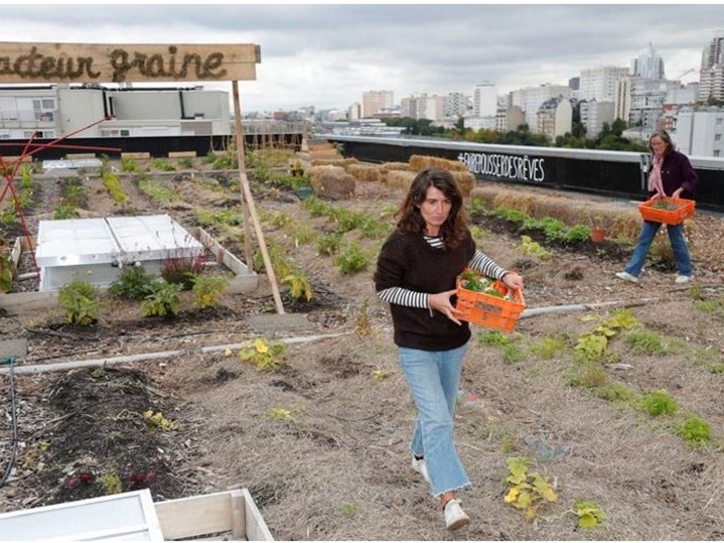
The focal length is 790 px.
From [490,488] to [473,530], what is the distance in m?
0.41

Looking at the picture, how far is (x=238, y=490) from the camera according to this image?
12.7 ft

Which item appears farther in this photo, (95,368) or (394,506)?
(95,368)

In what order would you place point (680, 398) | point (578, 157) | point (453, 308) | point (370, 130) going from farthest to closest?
point (370, 130), point (578, 157), point (680, 398), point (453, 308)

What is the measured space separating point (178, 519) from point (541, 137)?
29873 millimetres

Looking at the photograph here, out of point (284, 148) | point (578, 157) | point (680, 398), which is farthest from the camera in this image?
point (284, 148)

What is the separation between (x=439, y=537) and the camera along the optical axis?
11.6ft

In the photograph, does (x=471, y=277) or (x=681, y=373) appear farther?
(x=681, y=373)

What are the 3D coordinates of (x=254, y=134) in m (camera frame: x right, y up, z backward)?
(-3.88, 4.94, -28.45)

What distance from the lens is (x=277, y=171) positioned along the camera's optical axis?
20.8m

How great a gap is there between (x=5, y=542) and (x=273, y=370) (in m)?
2.97

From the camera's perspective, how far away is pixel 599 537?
348 centimetres

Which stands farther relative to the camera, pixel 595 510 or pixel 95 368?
pixel 95 368

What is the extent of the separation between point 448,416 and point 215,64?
5.31 m

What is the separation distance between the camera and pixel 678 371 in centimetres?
551

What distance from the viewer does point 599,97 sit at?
47.1m

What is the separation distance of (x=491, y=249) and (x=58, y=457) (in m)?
6.64

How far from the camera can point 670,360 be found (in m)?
5.69

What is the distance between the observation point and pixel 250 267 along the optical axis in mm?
8707

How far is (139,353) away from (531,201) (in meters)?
7.60

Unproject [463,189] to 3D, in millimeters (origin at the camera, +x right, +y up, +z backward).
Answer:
(1935, 1551, -14957)

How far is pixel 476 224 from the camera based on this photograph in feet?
39.5

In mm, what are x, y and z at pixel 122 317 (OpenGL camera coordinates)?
(-2281, -441, -7534)
